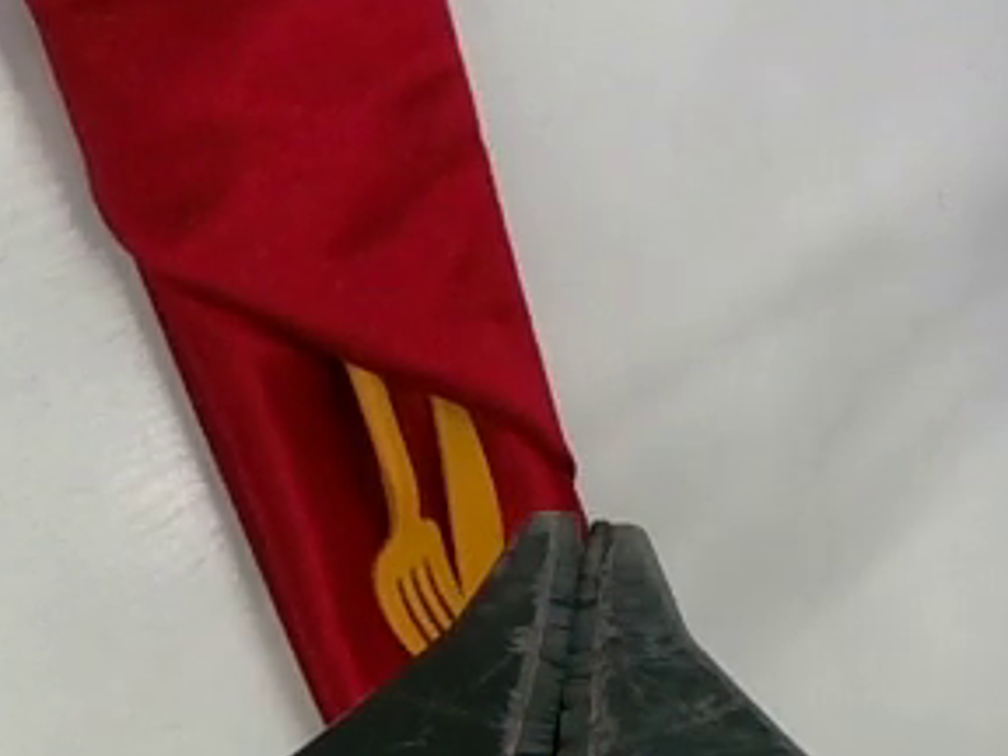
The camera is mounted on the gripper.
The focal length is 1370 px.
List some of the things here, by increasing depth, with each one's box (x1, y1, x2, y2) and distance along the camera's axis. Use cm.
yellow fork: [346, 364, 466, 654], 33.4 cm
yellow knife: [430, 396, 504, 598], 33.7 cm

